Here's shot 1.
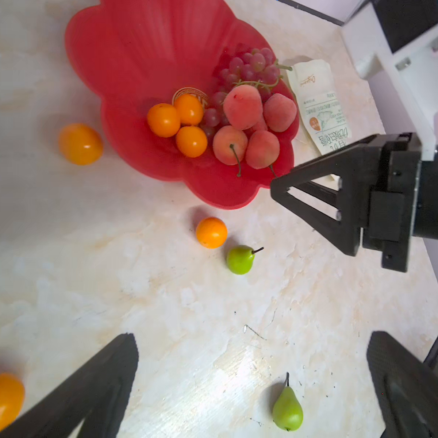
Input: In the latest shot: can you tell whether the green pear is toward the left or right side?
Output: right
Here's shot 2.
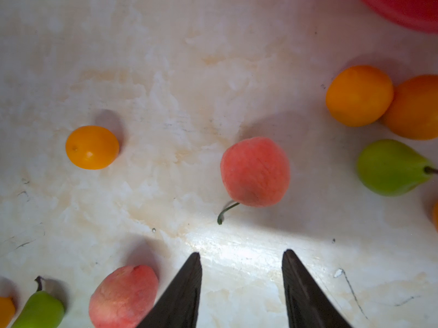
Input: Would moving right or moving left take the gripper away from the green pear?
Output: right
